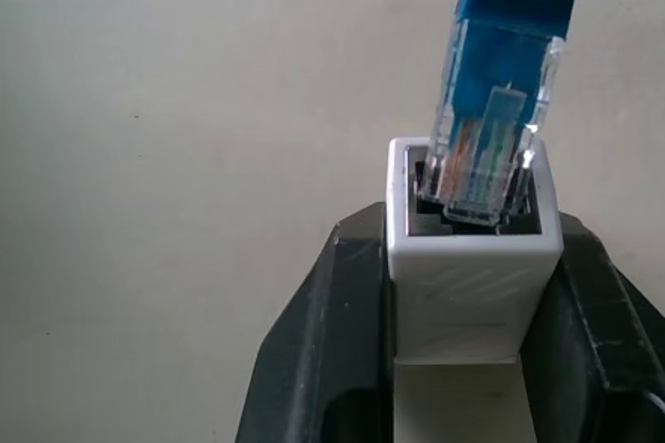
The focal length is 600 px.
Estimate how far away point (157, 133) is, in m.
0.117
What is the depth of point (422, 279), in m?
0.074
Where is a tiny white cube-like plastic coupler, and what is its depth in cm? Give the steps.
Position in the image: (470, 285)
Edge pixels: (388, 250), (561, 250)
Span in the image = 561 − 388 = 173 px
Actual span ≈ 2.1 cm
Depth = focal length × actual span / span in the image = 600 × 2.1 / 173 = 7.3 cm
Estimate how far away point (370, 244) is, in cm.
7.6
